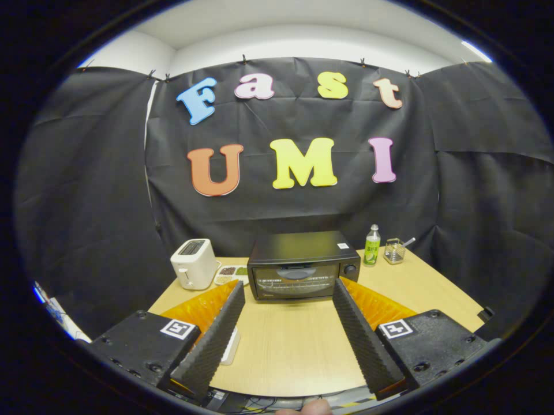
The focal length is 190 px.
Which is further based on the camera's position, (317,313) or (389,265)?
(389,265)

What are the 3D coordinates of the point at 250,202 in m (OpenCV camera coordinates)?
(-0.140, -0.033, 0.975)

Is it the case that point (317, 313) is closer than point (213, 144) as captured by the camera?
Yes

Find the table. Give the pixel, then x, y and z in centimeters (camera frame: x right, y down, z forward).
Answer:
(291, 340), at (2.9, 39.6, 37.3)

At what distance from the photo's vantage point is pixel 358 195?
0.930 m

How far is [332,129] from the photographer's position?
0.891 meters

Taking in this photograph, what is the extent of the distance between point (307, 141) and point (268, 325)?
0.928 metres

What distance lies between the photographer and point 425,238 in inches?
36.90

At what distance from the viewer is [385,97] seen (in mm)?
804

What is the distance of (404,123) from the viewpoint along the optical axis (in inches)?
32.23

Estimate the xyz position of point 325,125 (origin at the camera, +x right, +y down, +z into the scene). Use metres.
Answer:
(0.248, -0.498, 0.888)

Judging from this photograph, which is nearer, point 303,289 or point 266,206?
point 303,289

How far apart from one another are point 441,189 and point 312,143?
88.8 centimetres

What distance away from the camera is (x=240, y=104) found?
0.886 metres

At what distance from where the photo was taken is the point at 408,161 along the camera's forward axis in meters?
0.884

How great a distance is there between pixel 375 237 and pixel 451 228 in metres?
0.683

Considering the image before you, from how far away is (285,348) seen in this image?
34.1 cm

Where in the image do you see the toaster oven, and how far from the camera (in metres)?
[303, 265], 0.486 metres

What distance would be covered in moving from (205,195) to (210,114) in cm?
52.8
